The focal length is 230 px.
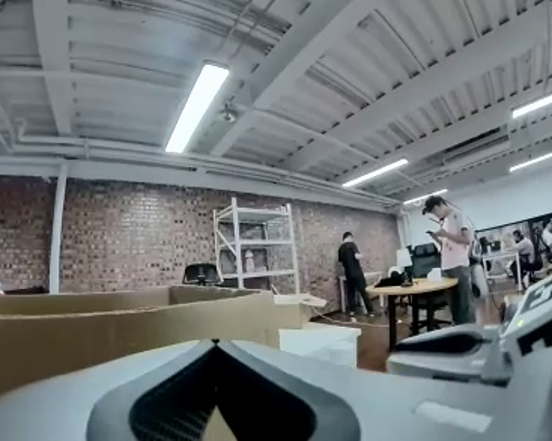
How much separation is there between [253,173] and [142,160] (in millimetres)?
1769

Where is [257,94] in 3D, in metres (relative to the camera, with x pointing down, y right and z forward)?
(-1.215, -0.126, 2.049)

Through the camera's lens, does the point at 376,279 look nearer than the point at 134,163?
No

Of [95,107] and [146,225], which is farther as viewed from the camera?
[146,225]

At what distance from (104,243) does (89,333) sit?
2.896 m

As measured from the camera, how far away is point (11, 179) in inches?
61.07

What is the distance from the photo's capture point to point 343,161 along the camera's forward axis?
4593 mm

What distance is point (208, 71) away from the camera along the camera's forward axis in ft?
4.391

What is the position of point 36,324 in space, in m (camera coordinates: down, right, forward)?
(0.057, -0.123, 0.070)

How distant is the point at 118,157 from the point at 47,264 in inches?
62.28

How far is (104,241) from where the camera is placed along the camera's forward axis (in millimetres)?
2226

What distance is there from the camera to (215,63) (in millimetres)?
1312

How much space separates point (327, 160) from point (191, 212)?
278.2 cm

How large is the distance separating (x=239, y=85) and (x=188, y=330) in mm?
2617

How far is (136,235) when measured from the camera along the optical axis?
2.510 metres

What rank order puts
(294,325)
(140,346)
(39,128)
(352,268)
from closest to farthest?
1. (140,346)
2. (294,325)
3. (39,128)
4. (352,268)

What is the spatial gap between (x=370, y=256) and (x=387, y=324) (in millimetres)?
2617

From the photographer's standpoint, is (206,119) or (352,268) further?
(352,268)

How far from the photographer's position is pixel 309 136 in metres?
3.504

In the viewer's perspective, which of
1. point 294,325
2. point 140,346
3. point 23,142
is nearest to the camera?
point 140,346

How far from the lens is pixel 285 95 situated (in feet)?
8.352

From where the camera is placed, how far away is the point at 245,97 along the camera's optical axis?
2.212 metres

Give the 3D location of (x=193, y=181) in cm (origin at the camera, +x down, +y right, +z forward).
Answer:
(-60.1, -121.2, 320.5)
